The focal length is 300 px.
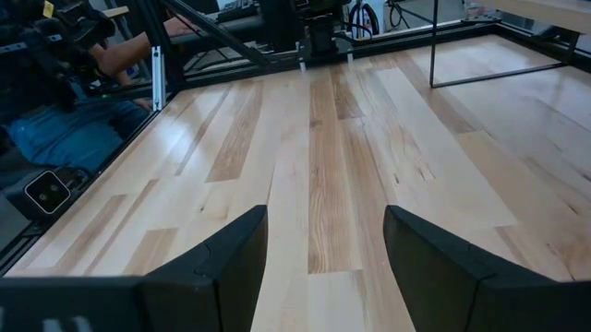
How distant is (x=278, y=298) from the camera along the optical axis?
0.752 ft

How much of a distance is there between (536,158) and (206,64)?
0.773 metres

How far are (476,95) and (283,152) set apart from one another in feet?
0.960

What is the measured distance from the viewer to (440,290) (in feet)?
0.231

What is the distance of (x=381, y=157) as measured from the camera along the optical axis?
35.2 centimetres

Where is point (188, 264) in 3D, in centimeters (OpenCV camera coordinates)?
(-2.3, 2.0, 6.3)

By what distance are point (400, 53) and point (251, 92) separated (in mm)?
330

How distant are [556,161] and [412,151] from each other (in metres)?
0.135

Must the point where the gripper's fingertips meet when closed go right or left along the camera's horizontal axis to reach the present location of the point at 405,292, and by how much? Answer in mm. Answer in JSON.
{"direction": "right", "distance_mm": 21}

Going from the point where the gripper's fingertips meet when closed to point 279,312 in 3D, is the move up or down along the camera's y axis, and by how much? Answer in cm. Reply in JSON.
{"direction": "down", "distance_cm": 8.9}

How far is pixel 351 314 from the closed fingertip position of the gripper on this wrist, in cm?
13.3

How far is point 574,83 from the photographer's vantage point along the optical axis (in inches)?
16.04

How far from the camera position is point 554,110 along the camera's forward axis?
1.191 ft

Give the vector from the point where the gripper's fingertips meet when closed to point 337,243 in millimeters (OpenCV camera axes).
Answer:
(24, 48, 152)

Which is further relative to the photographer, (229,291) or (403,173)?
(403,173)

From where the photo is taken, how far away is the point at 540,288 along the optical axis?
0.045 metres

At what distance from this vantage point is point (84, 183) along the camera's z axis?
0.430 m

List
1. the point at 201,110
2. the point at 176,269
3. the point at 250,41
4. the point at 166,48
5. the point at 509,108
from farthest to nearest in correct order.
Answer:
the point at 250,41 → the point at 166,48 → the point at 201,110 → the point at 509,108 → the point at 176,269

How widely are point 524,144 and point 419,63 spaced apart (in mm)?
314

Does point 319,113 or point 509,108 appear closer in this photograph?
point 509,108

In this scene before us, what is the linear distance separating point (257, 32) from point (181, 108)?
0.554 m

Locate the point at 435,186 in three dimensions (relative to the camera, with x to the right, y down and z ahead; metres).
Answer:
(0.136, 0.019, 0.296)

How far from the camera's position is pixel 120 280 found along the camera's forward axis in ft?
0.116

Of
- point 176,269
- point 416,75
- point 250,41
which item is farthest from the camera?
point 250,41

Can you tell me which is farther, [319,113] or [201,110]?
[201,110]

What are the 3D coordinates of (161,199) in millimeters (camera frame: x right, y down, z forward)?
(-169, 39, 367)

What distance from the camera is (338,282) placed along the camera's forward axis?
23.1cm
